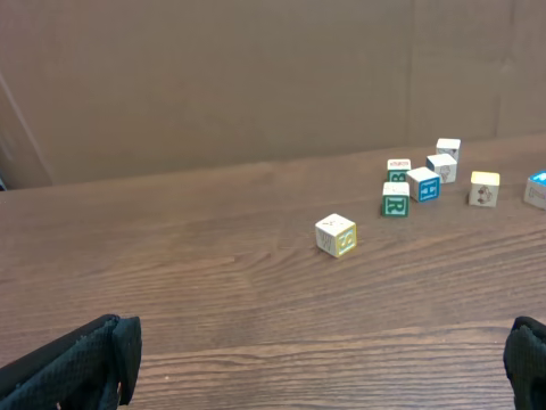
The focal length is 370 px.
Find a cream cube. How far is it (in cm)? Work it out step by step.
Position in the image: (485, 180)
Edges: (483, 205), (486, 172)
Span in the image = √((486 − 483)² + (205 − 172)²) = 33 px
True span ≈ 3.9 cm
Depth = focal length × true span / span in the image = 370 × 3.9 / 33 = 43.7 cm
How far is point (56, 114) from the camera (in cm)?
62.4
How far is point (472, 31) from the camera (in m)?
0.536
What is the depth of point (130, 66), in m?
0.578
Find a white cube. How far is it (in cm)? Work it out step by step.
Position in the image: (336, 229)
Edges: (335, 214), (338, 256)
Span in the image = √((338 − 335)² + (256 − 214)²) = 42 px
True span ≈ 4.5 cm
Depth = focal length × true span / span in the image = 370 × 4.5 / 42 = 39.6 cm
